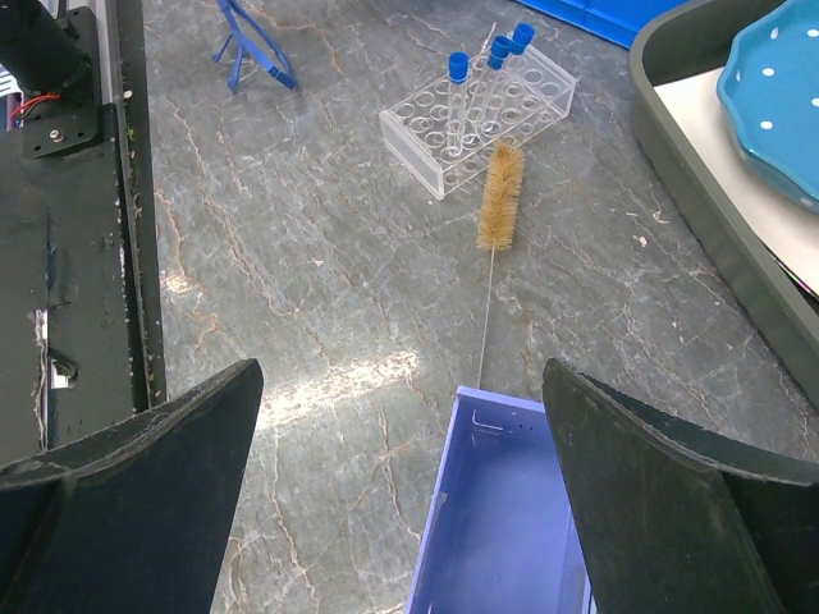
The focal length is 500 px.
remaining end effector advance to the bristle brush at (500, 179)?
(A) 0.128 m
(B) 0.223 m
(B)
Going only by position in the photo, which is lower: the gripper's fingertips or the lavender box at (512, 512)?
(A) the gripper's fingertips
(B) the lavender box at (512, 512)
(B)
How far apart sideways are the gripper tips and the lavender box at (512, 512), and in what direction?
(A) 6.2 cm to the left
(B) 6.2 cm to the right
(B)
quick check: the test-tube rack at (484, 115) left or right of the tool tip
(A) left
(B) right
(B)
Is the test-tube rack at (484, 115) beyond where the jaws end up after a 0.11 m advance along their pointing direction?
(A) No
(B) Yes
(B)
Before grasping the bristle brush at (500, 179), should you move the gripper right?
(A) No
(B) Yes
(B)
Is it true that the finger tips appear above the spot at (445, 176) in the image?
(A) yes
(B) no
(B)
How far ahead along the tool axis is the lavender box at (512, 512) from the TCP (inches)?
0.6 in.
